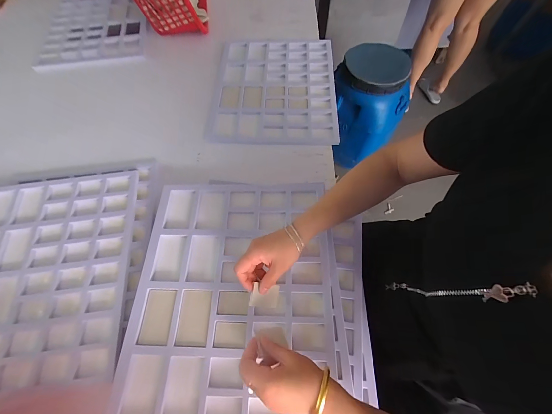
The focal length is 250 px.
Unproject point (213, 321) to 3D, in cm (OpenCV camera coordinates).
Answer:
(-10.7, 19.6, 42.4)

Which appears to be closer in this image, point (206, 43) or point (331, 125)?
point (331, 125)

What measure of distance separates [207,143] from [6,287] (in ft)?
1.65

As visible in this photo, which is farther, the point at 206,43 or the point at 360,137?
the point at 360,137

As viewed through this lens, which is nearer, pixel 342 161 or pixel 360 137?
pixel 360 137

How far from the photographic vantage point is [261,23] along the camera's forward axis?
919mm

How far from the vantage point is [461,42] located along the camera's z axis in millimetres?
1373

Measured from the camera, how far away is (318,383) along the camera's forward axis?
0.31 meters

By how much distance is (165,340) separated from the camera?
414 mm

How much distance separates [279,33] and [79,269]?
3.317 ft

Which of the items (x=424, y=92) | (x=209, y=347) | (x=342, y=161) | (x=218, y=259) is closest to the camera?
(x=209, y=347)

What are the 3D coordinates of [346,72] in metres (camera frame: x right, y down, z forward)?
(0.288, -0.550, 1.020)

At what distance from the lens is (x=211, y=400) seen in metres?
0.38

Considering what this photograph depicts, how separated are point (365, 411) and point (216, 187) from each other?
1.458 ft

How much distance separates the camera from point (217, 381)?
0.39 metres

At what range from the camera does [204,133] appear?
0.65 metres

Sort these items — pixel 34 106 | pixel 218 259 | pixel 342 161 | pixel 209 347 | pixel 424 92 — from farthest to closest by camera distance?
pixel 424 92
pixel 342 161
pixel 34 106
pixel 218 259
pixel 209 347

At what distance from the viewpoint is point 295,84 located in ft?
2.40

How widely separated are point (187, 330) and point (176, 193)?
10.77 inches

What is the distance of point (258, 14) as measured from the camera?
2.905 ft

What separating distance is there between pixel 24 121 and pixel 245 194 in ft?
2.24

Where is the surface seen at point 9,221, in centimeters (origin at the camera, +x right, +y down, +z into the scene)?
(-58.2, 3.2, 53.6)

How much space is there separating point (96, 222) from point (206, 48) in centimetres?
61.4
